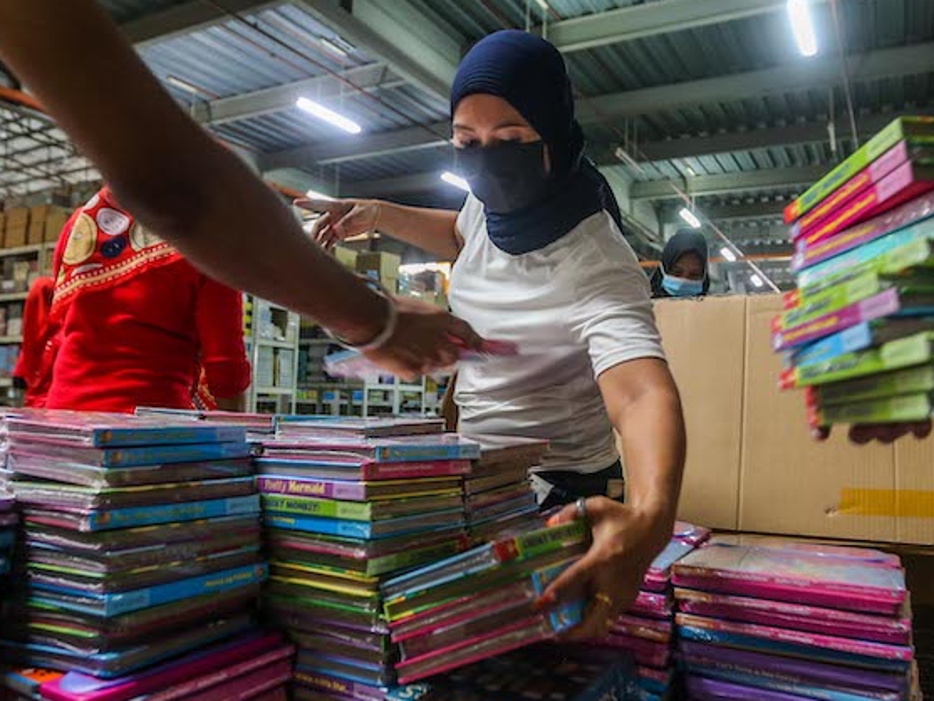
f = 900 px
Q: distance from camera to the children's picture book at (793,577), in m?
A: It's 0.914 meters away.
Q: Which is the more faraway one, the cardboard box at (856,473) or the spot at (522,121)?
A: The cardboard box at (856,473).
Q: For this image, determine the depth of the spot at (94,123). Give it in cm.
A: That's 66.8 centimeters.
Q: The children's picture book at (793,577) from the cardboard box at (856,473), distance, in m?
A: About 0.623 meters, straight-line.
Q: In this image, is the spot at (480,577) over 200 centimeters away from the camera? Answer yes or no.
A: no
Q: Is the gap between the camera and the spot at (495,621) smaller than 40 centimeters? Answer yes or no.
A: no
